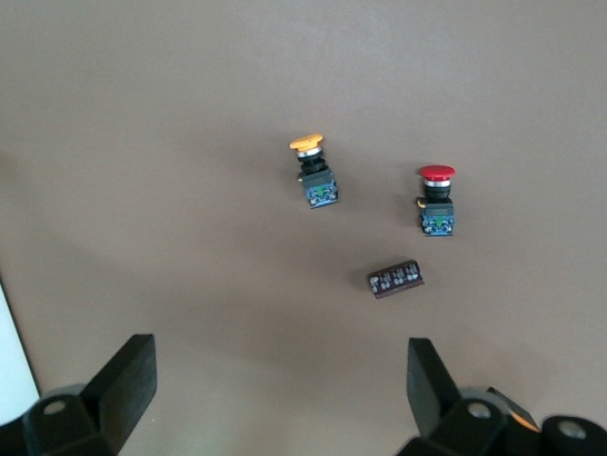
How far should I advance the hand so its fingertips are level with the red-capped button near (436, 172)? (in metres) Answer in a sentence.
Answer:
Moving straight along its axis, the tool tip reaches the level of the red-capped button near (436, 172) after 0.329 metres.
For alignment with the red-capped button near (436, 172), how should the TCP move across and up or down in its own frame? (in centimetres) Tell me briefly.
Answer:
Go 15.2 centimetres to the right and 4.3 centimetres up.
